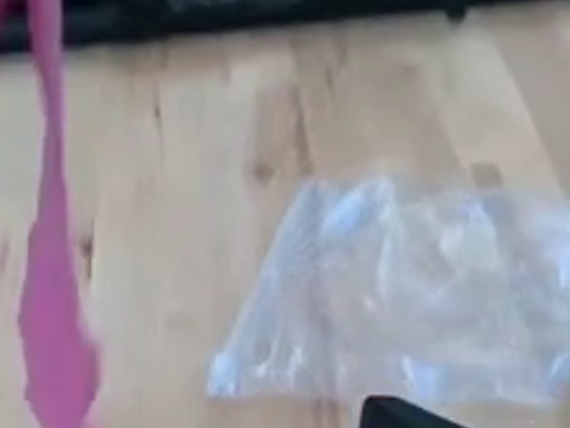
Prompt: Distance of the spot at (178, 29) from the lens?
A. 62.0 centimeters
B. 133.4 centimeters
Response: A. 62.0 centimeters

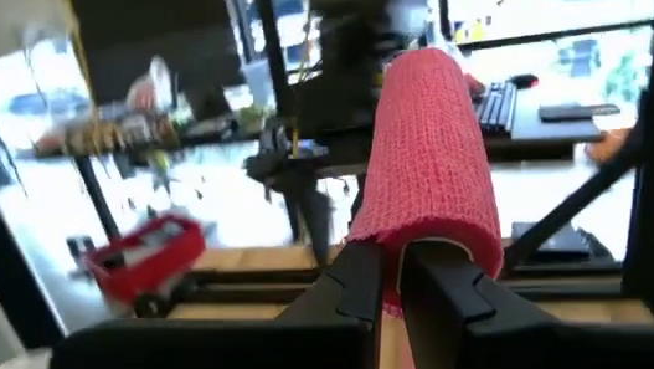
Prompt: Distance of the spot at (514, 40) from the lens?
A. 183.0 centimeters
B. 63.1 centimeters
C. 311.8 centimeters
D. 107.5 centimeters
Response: C. 311.8 centimeters

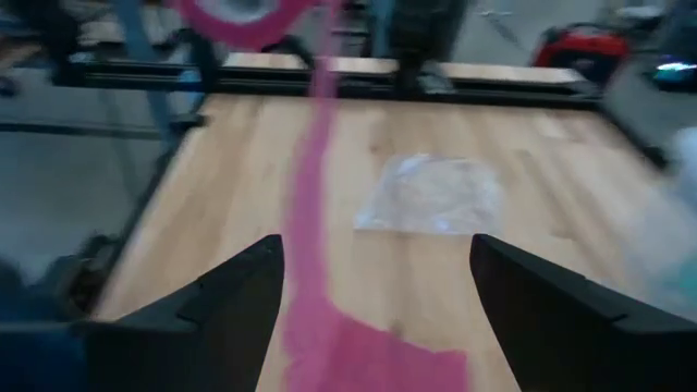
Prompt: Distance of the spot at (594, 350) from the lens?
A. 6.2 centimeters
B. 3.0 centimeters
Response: A. 6.2 centimeters

